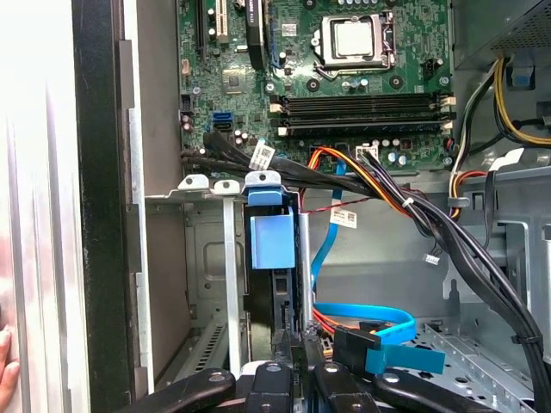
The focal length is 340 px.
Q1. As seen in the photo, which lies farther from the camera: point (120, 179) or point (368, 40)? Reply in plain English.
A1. Point (368, 40) lies farther out.

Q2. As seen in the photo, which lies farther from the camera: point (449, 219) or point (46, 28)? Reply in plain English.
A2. Point (46, 28) lies farther out.

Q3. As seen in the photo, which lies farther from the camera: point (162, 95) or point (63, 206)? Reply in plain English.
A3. Point (63, 206) lies farther out.

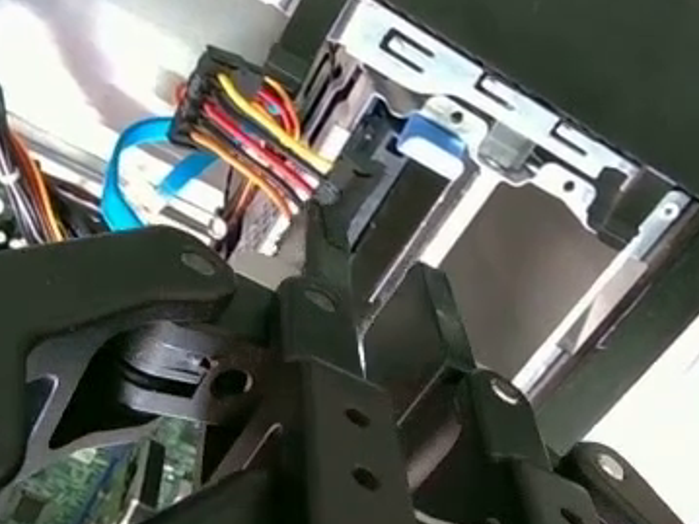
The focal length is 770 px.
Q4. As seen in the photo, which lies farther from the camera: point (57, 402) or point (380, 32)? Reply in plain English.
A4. Point (380, 32) lies farther out.

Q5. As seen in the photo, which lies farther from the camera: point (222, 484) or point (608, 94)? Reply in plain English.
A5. Point (608, 94) lies farther out.

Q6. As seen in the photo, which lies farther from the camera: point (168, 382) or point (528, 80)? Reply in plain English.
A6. Point (528, 80) lies farther out.

